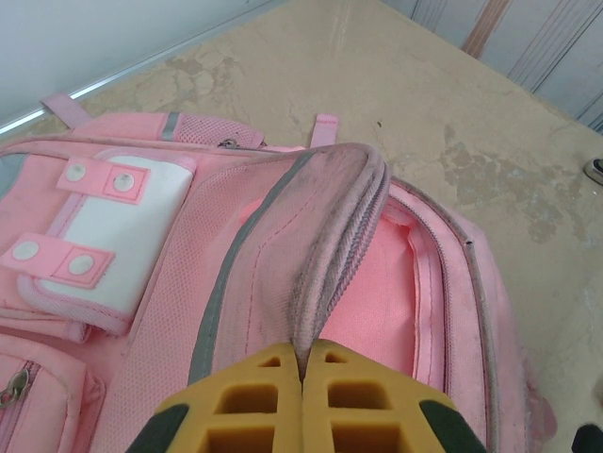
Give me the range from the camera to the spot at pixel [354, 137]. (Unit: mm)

Approximately 429 millimetres.

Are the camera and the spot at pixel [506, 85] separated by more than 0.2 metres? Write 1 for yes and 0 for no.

1

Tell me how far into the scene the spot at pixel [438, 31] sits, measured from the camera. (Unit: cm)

Approximately 60.9 centimetres.

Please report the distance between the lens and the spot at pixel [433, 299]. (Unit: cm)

Approximately 19.7 centimetres.

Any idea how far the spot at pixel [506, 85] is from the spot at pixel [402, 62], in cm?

Approximately 14.8 centimetres.

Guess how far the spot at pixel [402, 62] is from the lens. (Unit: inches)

Approximately 20.0 inches.

